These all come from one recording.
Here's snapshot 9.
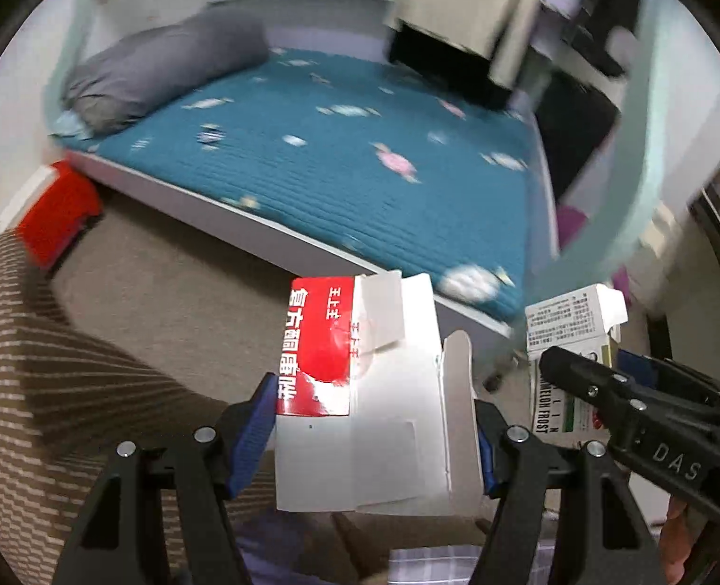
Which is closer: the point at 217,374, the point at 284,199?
point at 284,199
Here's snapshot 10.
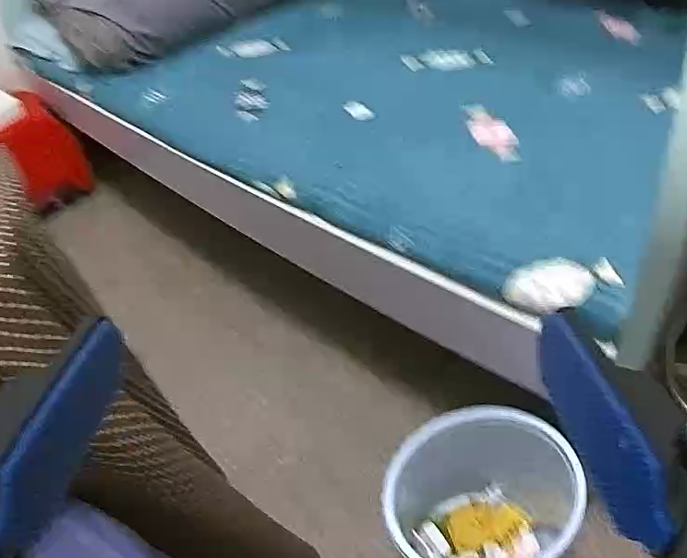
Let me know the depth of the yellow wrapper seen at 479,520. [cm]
83.0
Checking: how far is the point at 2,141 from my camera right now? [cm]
140.9
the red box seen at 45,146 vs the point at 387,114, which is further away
red box seen at 45,146
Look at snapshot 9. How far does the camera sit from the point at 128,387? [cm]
21.0
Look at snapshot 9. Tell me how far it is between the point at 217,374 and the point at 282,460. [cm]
76.4
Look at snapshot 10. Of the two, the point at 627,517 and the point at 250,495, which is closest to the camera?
point at 627,517
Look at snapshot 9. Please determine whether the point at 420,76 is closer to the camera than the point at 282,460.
No
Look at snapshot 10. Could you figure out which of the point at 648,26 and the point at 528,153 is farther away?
point at 648,26
